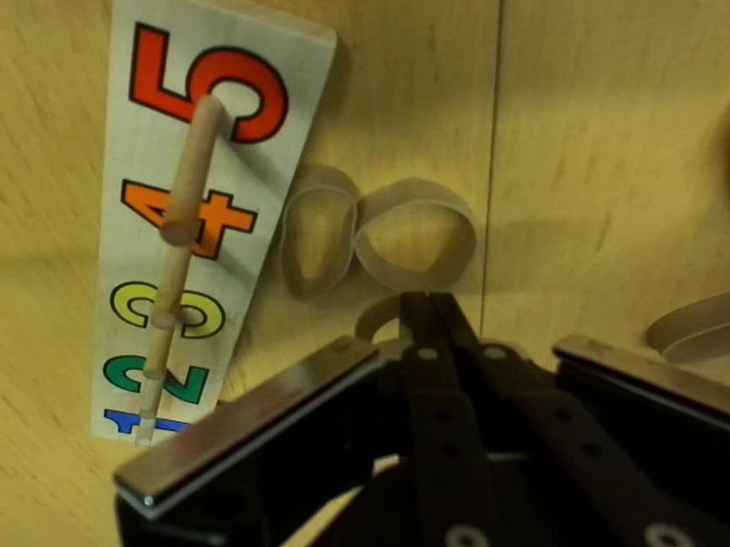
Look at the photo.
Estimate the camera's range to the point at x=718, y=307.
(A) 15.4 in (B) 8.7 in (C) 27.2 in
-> (B) 8.7 in
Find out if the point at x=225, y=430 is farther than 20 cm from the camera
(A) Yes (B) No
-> (B) No
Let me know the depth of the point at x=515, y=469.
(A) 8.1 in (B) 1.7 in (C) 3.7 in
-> (C) 3.7 in
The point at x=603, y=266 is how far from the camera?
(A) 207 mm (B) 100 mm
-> (A) 207 mm
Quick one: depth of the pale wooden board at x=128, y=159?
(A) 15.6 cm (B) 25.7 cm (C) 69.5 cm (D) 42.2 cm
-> (A) 15.6 cm
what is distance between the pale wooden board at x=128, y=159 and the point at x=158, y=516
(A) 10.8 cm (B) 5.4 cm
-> (A) 10.8 cm
